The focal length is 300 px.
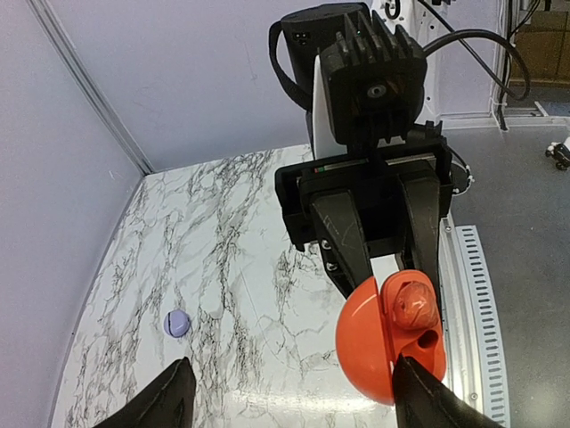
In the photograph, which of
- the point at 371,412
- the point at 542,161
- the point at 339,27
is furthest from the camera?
the point at 542,161

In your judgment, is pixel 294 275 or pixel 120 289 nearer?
pixel 294 275

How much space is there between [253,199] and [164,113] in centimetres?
37.3

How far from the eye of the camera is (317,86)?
124mm

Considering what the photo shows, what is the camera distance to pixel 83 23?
51.4 centimetres

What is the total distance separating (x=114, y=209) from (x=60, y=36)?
516 mm

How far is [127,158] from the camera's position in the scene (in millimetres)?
816

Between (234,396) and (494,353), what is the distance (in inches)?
15.01

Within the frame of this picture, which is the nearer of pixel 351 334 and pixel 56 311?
pixel 351 334

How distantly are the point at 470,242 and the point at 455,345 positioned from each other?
0.582ft

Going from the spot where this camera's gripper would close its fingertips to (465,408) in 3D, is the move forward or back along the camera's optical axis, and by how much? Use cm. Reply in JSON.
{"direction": "back", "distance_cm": 3.7}

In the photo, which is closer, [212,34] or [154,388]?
[154,388]

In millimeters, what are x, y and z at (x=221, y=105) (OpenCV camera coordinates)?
(-175, -289, 710)

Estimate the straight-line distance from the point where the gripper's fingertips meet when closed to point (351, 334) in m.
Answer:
0.025

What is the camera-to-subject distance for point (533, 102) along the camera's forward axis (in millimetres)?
589

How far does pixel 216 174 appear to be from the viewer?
2.404ft

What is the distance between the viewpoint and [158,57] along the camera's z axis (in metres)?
0.604

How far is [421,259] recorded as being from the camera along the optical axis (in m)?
0.122

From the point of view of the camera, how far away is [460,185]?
0.510 metres

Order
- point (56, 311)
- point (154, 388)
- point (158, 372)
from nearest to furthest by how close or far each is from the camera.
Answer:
point (154, 388), point (158, 372), point (56, 311)

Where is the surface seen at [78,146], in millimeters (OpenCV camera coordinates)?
(-553, -192, 637)

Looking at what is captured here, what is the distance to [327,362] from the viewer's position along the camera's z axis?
1.284 feet

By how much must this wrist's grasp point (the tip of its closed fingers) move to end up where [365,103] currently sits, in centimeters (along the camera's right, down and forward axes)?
(2.6, -9.5, 0.9)

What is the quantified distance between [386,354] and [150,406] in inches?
2.83

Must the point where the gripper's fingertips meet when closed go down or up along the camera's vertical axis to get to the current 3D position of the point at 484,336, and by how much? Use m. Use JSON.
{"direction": "down", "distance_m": 0.111}

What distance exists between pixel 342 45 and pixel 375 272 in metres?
0.421

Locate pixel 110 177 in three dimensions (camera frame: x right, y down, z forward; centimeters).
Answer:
(-51.3, -12.1, 75.0)
